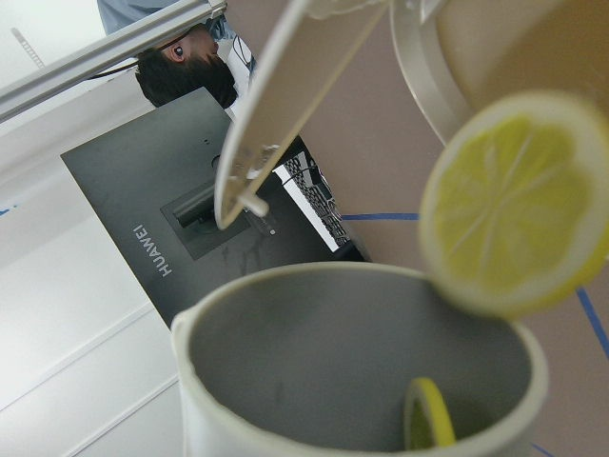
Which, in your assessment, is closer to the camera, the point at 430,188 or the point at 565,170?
the point at 565,170

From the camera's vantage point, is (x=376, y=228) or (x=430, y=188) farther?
(x=376, y=228)

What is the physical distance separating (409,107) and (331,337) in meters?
0.34

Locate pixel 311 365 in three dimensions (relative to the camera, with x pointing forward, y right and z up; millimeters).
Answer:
(146, 2, -46)

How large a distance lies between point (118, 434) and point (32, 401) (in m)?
0.47

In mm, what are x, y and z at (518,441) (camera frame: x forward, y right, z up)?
(93, 45, -46)

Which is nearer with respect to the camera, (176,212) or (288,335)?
(288,335)

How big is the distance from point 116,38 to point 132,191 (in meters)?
0.29

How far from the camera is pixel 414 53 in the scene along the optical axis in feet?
0.58

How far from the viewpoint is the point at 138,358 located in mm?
2464

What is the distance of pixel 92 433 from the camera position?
2372 millimetres

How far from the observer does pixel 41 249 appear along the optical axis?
2.32m

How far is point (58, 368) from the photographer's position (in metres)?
2.33

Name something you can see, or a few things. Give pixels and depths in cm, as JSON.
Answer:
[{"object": "dark monitor", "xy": [171, 228], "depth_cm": 80.4}, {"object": "lemon slice", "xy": [519, 205], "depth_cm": 13.1}, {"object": "container", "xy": [314, 352], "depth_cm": 14.6}]

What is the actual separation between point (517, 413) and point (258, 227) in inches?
29.17

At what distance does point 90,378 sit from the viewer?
7.811ft

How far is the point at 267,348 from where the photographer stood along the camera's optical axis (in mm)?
142

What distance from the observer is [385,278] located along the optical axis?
0.15m
